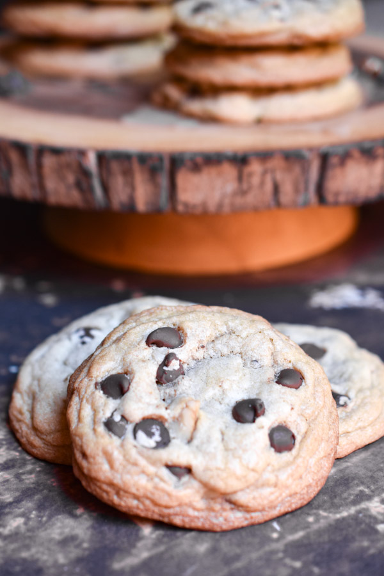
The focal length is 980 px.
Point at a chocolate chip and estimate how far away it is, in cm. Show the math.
Location: (151, 434)
Edge pixels: (134, 427), (170, 440)
Apparent size = √((170 - 134)² + (440 - 427)²) = 38 px
Physical size ≈ 1.1 cm
Distance from the camera = focal length × physical size / apparent size = 980 × 1.1 / 38 = 28.4 cm
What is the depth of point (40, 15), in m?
0.455
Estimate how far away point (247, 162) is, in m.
0.374
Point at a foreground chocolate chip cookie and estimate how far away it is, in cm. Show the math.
Location: (201, 419)
Edge pixels: (69, 404), (336, 434)
Apparent size = √((336 - 69)² + (434 - 404)²) = 269 px
Physical size ≈ 7.8 cm
Distance from the camera = focal length × physical size / apparent size = 980 × 7.8 / 269 = 28.4 cm
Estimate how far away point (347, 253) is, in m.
0.478
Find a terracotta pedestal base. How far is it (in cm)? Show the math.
Location: (201, 239)
Edge pixels: (52, 239), (354, 229)
Apparent size = √((354 - 52)² + (239 - 229)²) = 302 px
Physical size ≈ 14.1 cm
Distance from the camera = focal length × physical size / apparent size = 980 × 14.1 / 302 = 45.8 cm
